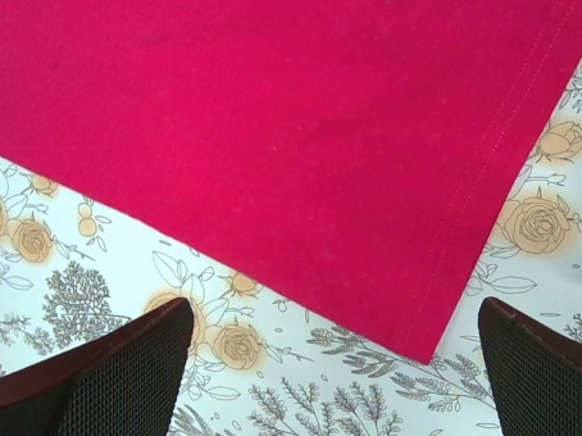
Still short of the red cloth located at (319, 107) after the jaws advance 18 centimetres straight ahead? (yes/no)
no
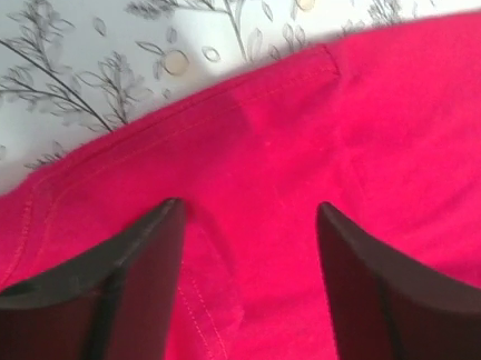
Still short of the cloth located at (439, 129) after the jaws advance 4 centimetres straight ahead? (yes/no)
yes
